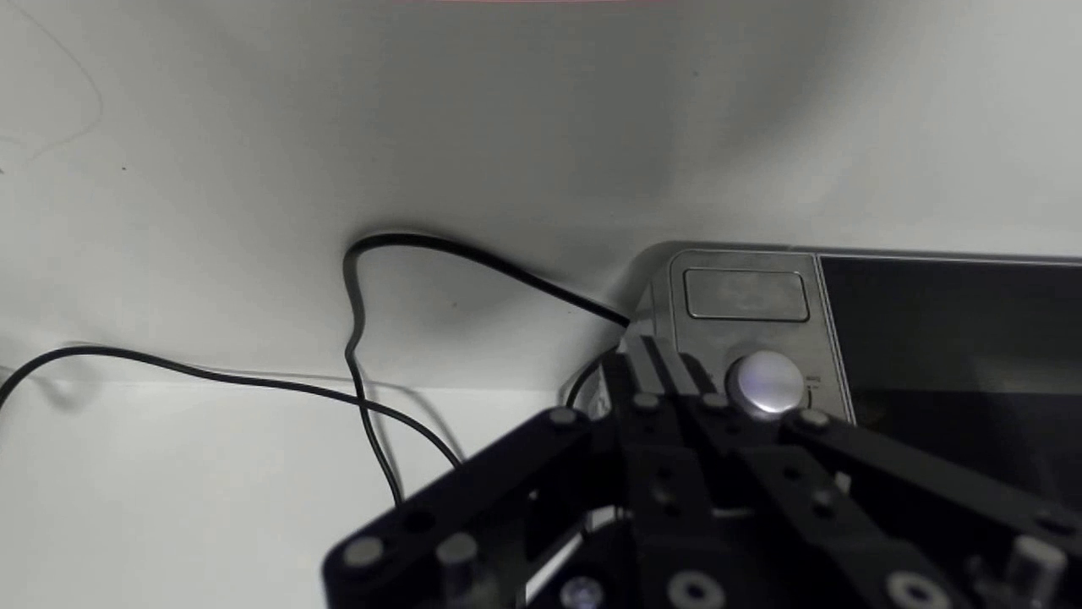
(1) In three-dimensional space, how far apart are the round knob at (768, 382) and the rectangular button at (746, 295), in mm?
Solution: 49 millimetres
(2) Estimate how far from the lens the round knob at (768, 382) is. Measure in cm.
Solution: 25.5 centimetres
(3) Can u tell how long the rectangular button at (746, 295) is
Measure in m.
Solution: 0.059 metres
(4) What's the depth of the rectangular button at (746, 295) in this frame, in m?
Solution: 0.285 metres
